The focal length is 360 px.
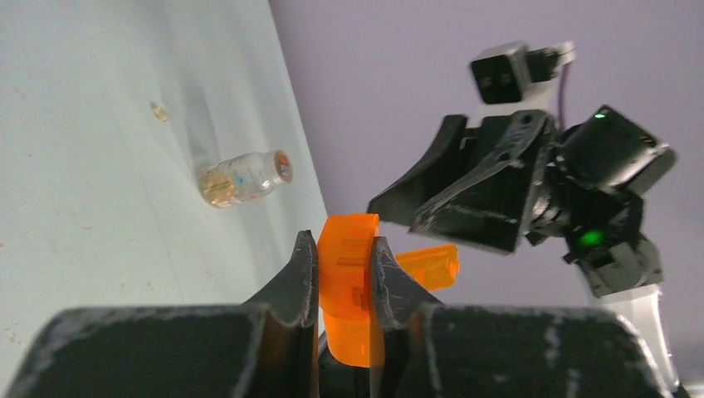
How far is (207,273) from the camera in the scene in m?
0.37

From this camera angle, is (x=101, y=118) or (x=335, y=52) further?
(x=335, y=52)

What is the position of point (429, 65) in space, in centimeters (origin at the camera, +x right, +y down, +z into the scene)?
(15.5, -27.5, 73.4)

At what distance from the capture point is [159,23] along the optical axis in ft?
1.30

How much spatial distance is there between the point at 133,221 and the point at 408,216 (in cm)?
23.2

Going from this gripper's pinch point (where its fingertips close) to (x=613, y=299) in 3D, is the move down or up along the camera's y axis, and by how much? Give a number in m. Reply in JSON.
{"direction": "down", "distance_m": 0.075}

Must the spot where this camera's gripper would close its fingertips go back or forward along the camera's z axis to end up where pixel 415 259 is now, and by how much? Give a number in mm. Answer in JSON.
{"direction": "forward", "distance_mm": 44}

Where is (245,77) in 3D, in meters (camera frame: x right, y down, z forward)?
(-0.171, -0.191, 0.556)

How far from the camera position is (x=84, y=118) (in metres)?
0.28

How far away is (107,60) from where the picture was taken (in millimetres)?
318

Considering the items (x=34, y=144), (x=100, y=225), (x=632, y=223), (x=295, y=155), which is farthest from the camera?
(x=295, y=155)

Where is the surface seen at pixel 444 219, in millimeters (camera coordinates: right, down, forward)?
(56, 12, 224)

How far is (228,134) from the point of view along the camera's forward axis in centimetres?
47.3

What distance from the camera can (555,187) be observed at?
0.29m

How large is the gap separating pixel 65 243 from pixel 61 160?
0.06m

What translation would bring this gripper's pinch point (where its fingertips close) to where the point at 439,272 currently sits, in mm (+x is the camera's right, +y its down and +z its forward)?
(48, 21, 45)

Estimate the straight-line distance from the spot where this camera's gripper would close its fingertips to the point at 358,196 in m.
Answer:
0.65

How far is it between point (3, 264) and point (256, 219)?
0.934ft

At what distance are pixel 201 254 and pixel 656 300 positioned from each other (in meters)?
0.44

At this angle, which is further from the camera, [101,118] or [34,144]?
[101,118]

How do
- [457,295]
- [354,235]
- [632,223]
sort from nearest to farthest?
[354,235] < [632,223] < [457,295]

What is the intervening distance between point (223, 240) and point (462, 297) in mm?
550

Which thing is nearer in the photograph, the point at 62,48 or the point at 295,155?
the point at 62,48

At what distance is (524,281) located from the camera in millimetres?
734

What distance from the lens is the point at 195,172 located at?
0.39m

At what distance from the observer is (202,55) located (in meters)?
0.46

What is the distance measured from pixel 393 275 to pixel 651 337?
396mm
